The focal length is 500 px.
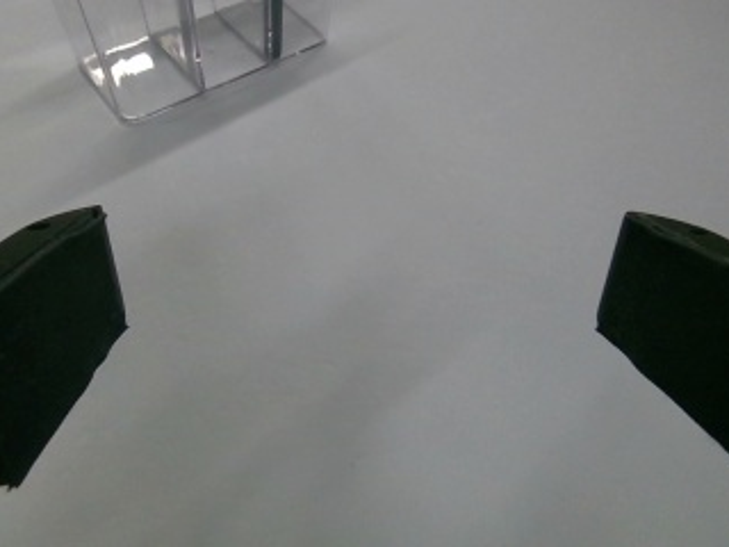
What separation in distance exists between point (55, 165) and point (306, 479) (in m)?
0.176

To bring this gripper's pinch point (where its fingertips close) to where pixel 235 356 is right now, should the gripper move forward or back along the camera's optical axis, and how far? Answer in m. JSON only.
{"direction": "forward", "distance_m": 0.074}

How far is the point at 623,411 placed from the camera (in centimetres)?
19.3

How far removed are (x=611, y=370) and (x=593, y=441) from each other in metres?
0.031

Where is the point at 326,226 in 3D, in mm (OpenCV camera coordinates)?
(-17, -21, 218)

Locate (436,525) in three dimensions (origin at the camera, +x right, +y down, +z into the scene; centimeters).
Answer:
(2.3, 8.3, 16.4)

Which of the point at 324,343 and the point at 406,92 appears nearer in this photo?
the point at 324,343

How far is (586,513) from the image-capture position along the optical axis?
0.171 m

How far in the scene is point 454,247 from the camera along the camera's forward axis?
0.728 ft

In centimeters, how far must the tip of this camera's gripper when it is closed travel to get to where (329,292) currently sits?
9.5

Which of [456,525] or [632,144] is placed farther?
[632,144]

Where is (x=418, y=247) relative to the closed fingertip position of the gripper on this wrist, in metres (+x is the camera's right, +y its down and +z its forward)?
(0.025, -0.007, 0.111)

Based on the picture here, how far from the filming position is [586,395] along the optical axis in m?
0.194

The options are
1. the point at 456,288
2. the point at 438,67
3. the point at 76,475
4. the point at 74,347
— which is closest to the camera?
the point at 74,347

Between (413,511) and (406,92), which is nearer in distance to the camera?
(413,511)

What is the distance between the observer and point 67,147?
0.220 meters

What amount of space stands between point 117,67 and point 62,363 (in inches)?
7.26

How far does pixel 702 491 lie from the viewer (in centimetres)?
18.2

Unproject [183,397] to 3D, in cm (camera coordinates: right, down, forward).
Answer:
(-6.4, 4.4, 17.2)

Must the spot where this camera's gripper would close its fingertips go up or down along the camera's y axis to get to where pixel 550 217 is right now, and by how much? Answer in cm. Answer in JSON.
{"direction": "up", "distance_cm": 2.2}

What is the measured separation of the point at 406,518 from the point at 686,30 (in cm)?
36.0

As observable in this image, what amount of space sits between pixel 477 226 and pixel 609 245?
0.062 metres

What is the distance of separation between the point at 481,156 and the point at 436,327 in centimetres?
10.1

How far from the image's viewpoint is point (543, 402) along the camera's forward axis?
190mm

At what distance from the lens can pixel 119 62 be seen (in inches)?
8.17

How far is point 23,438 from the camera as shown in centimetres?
6.2

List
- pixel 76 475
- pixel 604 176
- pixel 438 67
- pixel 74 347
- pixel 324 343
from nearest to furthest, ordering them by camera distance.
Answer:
pixel 74 347
pixel 76 475
pixel 324 343
pixel 604 176
pixel 438 67
